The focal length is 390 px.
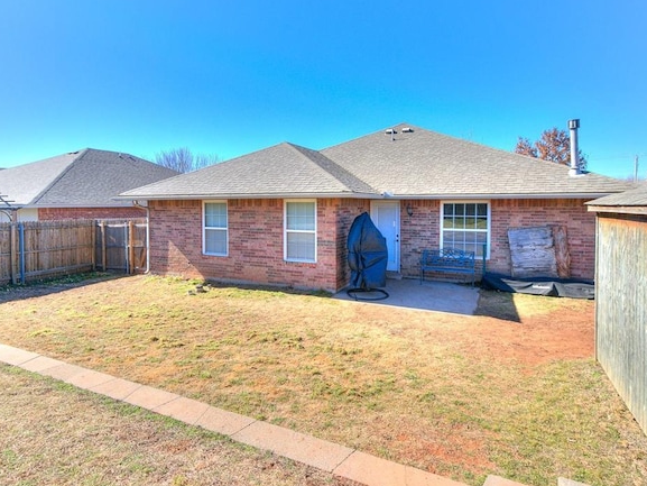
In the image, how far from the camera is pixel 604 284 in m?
5.50

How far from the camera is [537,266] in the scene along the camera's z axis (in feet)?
36.4

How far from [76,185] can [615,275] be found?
67.1ft

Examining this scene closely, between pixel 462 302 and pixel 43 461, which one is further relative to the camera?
pixel 462 302

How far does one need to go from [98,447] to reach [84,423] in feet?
1.78

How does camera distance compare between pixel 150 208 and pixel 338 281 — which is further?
pixel 150 208

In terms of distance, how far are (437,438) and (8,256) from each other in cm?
1302

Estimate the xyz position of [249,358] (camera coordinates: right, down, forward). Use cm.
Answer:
(-110, 171, 580)

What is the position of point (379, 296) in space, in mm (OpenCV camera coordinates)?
(1427, 1376, 10105)

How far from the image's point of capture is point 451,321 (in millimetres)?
7988

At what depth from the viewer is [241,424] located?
385 centimetres

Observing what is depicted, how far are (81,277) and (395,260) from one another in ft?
34.3

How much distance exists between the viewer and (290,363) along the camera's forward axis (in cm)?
563

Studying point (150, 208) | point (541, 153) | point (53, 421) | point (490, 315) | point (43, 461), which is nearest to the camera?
point (43, 461)

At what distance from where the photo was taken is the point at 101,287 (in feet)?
37.1

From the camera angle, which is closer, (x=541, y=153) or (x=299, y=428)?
(x=299, y=428)

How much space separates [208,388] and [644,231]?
16.4ft

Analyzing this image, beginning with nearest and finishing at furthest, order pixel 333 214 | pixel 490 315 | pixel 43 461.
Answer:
pixel 43 461 → pixel 490 315 → pixel 333 214

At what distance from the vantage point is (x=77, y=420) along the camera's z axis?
387cm

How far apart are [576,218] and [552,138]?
84.4ft

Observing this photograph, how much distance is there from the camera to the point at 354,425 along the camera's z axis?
391 cm

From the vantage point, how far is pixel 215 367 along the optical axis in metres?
5.41

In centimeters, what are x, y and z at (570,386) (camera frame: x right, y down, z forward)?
(302, 176, 491)
